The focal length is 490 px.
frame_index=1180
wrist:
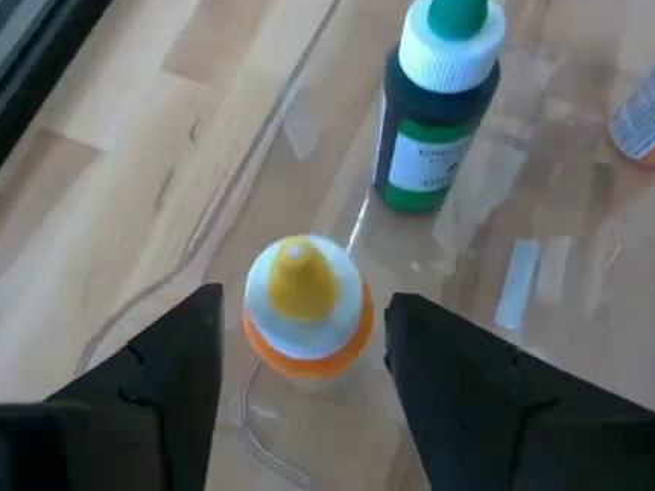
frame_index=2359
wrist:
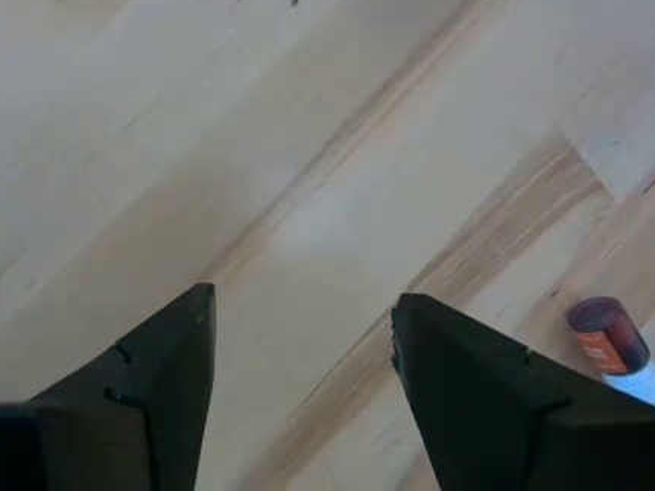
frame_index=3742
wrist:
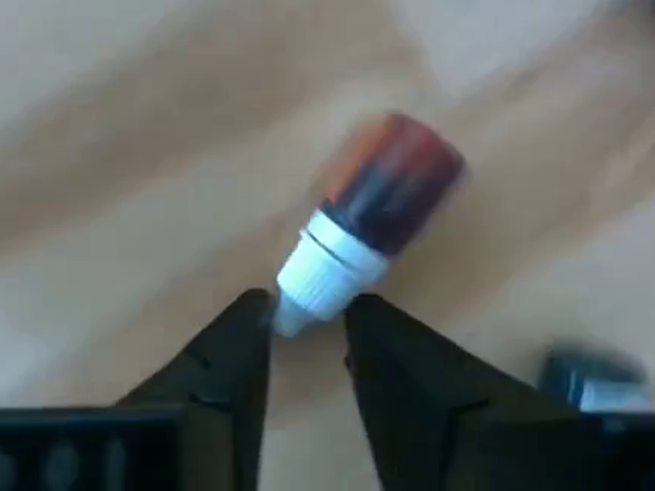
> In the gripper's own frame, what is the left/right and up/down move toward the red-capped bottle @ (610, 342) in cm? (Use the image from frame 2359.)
11.2 centimetres to the right; 4.4 centimetres down
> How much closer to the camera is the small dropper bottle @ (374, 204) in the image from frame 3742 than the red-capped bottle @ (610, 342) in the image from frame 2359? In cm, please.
8.2 centimetres
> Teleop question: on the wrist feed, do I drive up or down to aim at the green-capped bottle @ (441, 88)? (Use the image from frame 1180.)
up
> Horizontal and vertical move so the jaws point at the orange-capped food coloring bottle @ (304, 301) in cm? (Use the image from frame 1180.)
0.2 centimetres to the left; 0.5 centimetres up
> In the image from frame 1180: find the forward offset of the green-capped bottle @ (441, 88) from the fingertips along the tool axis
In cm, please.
4.8 centimetres
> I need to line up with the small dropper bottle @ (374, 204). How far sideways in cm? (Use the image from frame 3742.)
1.0 centimetres to the right
